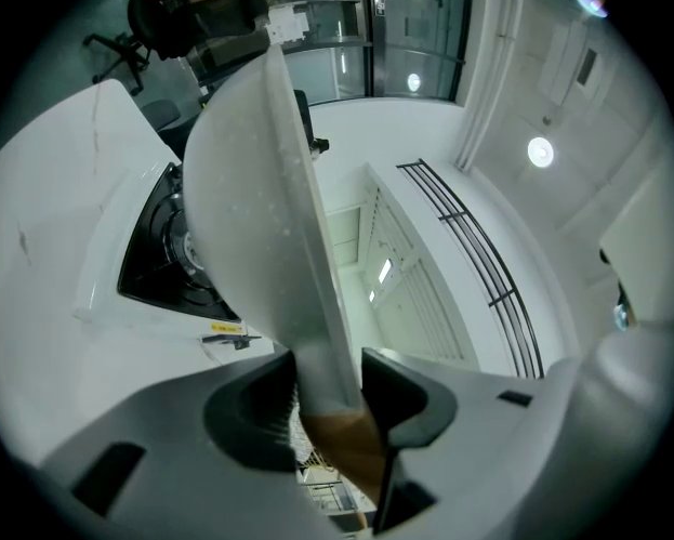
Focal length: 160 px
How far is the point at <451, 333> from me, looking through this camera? ~215.5 centimeters
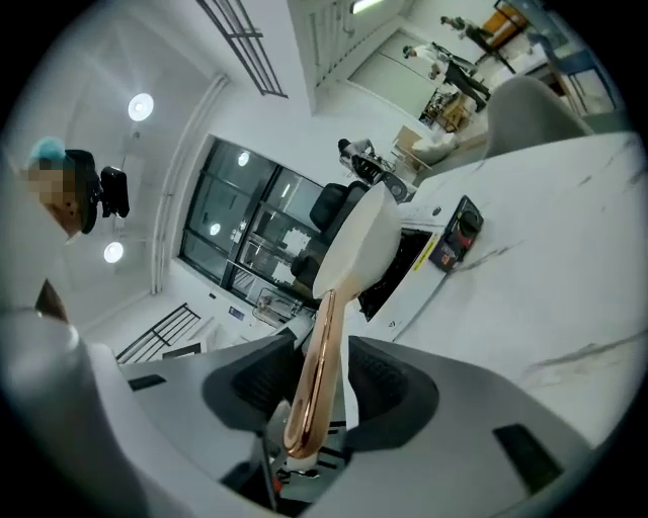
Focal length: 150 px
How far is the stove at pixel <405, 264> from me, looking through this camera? ~28.3 centimeters
